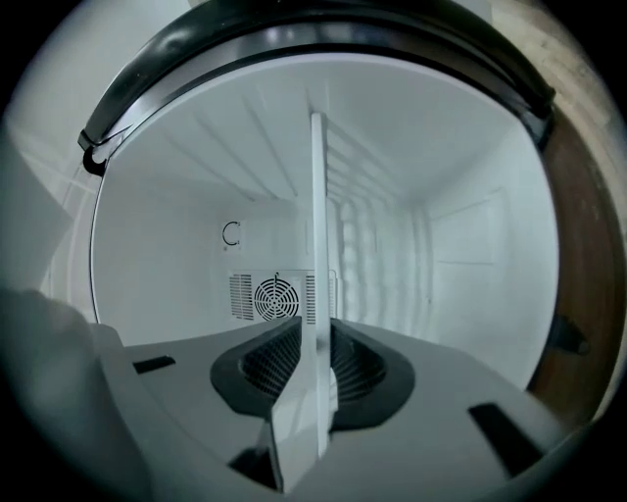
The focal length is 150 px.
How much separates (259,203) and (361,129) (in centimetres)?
19.7

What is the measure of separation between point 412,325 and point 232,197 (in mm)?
368

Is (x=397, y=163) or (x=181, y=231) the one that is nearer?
(x=397, y=163)

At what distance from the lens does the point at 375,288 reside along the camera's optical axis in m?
0.235

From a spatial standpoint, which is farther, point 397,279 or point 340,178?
point 397,279

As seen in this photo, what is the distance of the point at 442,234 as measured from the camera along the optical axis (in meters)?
0.187

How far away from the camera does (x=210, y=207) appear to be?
0.779ft

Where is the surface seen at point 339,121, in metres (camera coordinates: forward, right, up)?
(0.103, 0.021, 0.108)

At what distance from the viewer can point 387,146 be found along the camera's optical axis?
12.1 centimetres

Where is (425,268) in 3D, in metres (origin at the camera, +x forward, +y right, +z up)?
(0.206, 0.180, -0.035)

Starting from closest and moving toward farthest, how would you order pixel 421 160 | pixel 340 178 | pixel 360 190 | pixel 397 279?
pixel 421 160 < pixel 340 178 < pixel 360 190 < pixel 397 279

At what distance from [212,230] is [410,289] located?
38.3 cm

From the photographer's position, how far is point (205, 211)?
9.00 inches

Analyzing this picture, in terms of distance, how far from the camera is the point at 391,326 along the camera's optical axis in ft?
0.737

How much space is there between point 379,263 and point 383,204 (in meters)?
0.098

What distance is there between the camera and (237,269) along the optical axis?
25.7cm

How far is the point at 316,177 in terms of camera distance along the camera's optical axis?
9.8 cm

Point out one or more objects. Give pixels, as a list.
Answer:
- fridge (175, 196)
